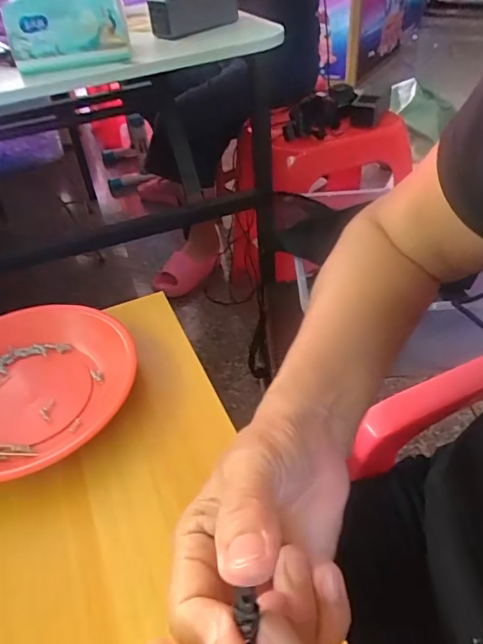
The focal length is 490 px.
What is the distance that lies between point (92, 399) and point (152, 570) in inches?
6.46

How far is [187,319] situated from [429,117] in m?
1.00

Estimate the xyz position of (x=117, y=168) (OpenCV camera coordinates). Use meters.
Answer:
(-0.598, -0.737, 2.342)

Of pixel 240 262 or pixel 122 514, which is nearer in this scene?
pixel 122 514

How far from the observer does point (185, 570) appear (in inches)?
7.92

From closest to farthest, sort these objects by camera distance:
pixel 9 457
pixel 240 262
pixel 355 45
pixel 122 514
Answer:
1. pixel 122 514
2. pixel 9 457
3. pixel 240 262
4. pixel 355 45

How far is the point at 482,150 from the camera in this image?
26.9cm

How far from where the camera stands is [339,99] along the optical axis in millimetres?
1020

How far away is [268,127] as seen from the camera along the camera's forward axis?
107.5cm

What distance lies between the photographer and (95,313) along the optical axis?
1.581 feet

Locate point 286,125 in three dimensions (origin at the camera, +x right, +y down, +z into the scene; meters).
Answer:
(0.092, -0.404, 1.012)

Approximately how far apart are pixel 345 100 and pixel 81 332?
0.81 meters

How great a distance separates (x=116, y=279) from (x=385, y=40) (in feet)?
6.22

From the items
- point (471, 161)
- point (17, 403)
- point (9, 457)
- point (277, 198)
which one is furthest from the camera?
point (277, 198)

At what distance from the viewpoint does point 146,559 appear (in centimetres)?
30.8

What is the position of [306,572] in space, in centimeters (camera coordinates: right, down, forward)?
(2.7, 10.5, 20.3)

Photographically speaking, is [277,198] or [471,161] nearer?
[471,161]

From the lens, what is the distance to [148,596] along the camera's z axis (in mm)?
289

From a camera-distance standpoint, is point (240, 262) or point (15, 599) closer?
point (15, 599)

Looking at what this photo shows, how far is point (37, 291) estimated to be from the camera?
1.60m

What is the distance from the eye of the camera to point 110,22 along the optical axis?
24.58 inches

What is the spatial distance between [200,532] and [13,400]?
283 mm

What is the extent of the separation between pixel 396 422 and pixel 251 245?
89.2 centimetres
